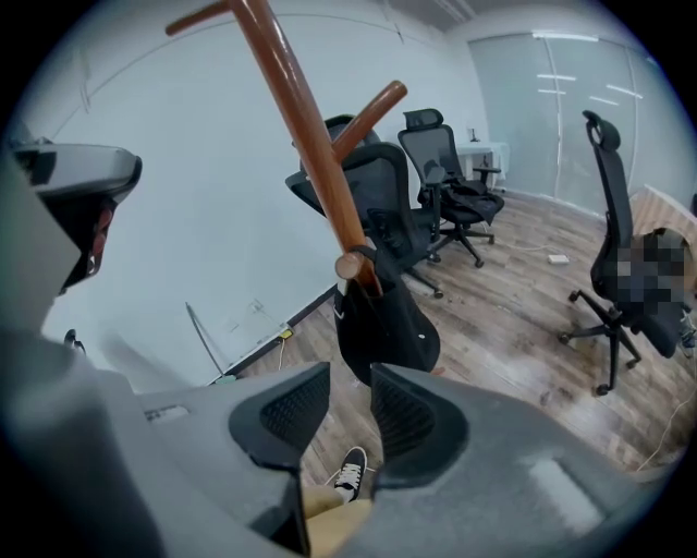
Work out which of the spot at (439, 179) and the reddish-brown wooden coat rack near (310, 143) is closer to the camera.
the reddish-brown wooden coat rack near (310, 143)

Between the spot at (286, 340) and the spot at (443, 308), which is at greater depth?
the spot at (286, 340)

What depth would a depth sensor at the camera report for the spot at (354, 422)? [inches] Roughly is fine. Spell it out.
twenty-six inches

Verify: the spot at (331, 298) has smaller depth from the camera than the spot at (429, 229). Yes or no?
no

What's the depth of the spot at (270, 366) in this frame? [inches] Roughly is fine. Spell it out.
forty-two inches

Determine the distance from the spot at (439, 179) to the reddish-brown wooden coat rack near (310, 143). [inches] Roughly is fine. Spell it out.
thirty-one inches

